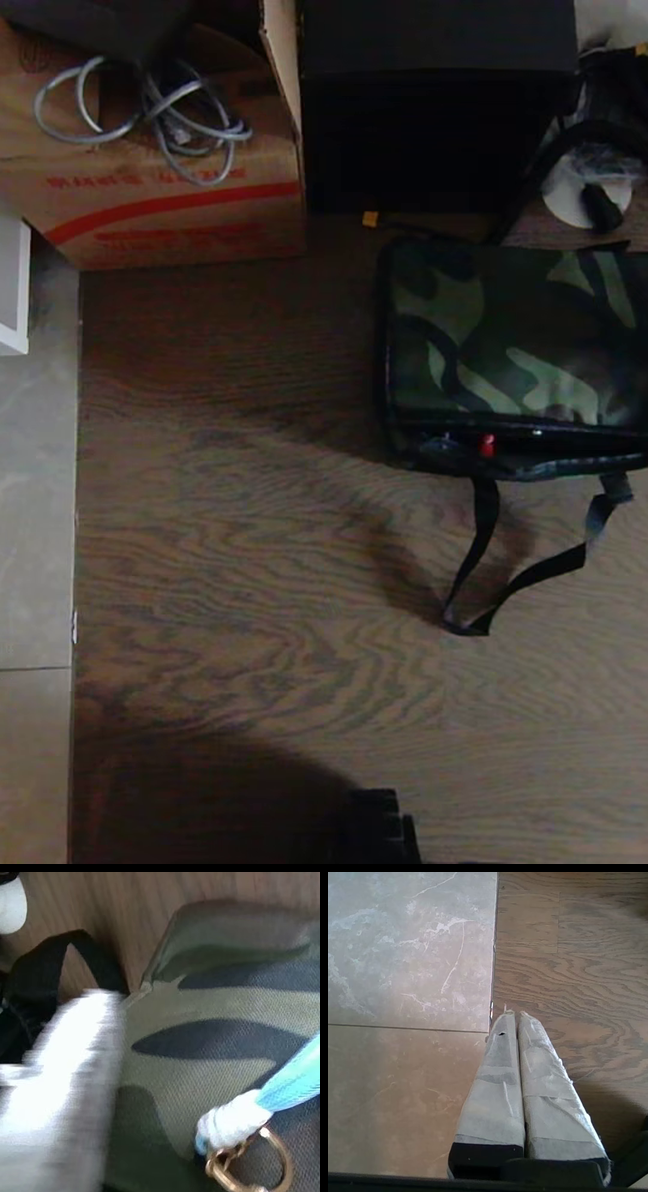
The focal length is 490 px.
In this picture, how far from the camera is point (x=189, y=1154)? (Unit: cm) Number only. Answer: 15.5
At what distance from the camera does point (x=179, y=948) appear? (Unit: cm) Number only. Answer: 23.6
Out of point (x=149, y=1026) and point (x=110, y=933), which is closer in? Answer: point (x=149, y=1026)
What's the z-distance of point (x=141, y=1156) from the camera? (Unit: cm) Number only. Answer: 15.8
